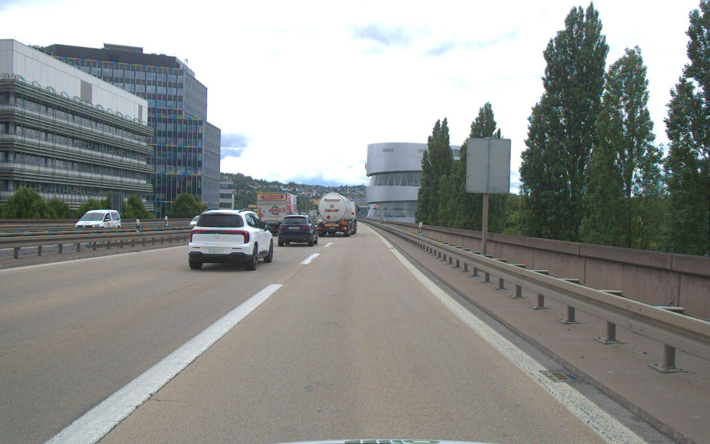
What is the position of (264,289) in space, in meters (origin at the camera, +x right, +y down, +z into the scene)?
(-2.02, 1.43, 12.58)

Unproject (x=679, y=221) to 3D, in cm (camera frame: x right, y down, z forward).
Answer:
(1339, 13, 2511)

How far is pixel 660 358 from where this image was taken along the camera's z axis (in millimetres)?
6374

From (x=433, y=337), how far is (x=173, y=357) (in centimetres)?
329

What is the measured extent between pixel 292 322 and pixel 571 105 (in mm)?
39244

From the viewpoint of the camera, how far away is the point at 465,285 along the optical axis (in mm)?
13301

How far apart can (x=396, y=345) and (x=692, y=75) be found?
80.1 feet

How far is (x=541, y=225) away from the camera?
147 ft

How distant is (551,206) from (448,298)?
112ft

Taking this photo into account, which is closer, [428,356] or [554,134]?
[428,356]

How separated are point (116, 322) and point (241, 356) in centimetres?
284

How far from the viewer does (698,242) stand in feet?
83.1

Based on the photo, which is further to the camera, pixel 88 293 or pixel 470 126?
pixel 470 126

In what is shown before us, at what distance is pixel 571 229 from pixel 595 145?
27.3 ft

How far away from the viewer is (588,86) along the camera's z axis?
43938 mm

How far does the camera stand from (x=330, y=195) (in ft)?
153

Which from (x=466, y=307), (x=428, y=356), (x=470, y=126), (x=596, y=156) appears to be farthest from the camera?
(x=470, y=126)

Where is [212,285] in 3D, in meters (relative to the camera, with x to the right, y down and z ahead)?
(-3.27, 1.42, 13.19)

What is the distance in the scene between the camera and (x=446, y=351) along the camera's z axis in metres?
6.92

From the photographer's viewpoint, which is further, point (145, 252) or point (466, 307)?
point (145, 252)

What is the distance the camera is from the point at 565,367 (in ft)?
21.0

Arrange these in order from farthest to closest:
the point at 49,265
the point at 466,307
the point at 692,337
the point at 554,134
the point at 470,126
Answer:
the point at 470,126 → the point at 554,134 → the point at 49,265 → the point at 466,307 → the point at 692,337

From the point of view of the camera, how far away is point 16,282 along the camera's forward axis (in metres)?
12.9
